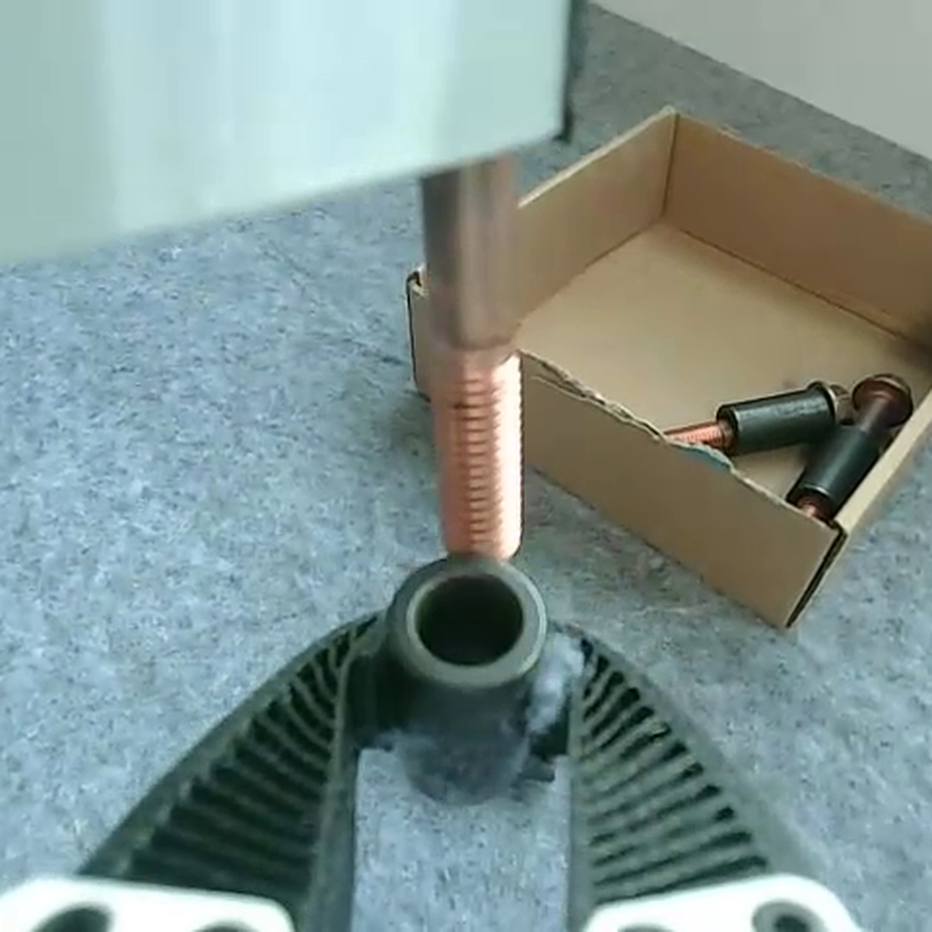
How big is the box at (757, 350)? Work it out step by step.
Real size ≈ 15.0 cm
Edge pixels: (525, 198), (913, 452)
Size in the image = √((913 - 525)² + (452 - 198)²) = 464 px
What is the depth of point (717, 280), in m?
0.36
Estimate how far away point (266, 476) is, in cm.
28.2
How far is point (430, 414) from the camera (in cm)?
30.3
